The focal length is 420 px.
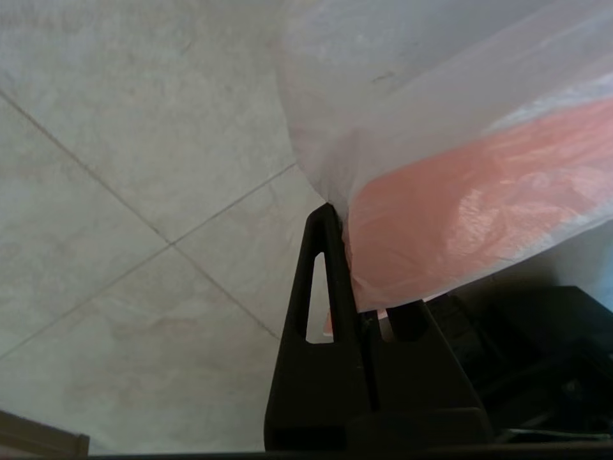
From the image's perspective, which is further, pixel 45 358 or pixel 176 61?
pixel 45 358

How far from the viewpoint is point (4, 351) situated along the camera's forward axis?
43.4 centimetres

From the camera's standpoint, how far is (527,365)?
435 millimetres

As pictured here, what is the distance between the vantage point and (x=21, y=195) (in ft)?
1.129

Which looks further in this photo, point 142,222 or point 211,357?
point 211,357

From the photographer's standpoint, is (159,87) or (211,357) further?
(211,357)

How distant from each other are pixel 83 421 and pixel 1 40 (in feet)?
1.518

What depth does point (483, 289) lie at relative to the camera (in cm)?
63.0

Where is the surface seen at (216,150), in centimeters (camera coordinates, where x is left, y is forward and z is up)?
(8.2, 37.5, 7.2)

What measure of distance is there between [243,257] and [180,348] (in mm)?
155

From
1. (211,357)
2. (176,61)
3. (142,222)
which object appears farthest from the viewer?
(211,357)

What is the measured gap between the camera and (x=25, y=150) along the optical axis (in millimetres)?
325

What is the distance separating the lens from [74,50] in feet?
0.975

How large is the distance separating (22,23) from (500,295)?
2.156 ft

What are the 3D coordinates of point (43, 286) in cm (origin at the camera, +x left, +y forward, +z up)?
(25.8, 40.2, -5.5)

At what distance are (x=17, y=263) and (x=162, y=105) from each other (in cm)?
20.4

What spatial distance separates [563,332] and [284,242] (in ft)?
1.153

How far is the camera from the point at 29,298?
1.327ft

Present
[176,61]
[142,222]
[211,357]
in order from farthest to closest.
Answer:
1. [211,357]
2. [142,222]
3. [176,61]

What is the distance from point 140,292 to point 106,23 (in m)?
0.263

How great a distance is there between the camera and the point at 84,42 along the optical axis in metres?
0.296

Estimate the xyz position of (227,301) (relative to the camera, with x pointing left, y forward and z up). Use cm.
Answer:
(9.4, 48.8, -8.4)

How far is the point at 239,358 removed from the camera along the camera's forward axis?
1.809ft
